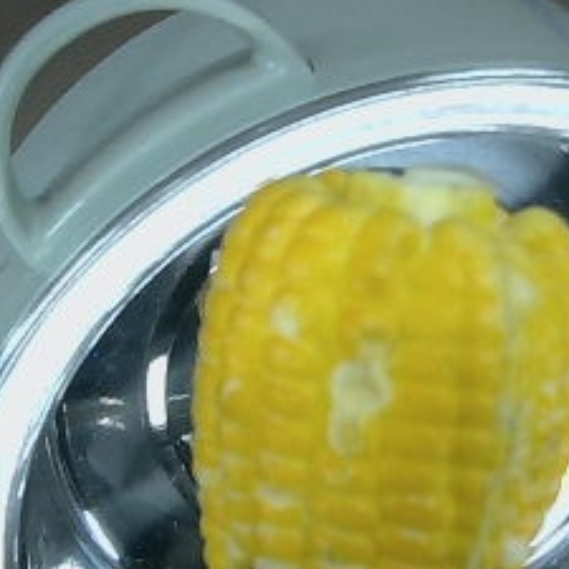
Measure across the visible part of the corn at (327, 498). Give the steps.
Physical size ≈ 4.3 cm
Opposite edges: (201, 498), (552, 498)
Size in the image = 552 − 201 = 351 px
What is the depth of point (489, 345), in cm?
13.0
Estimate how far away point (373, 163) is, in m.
0.26
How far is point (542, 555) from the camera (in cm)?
37.3
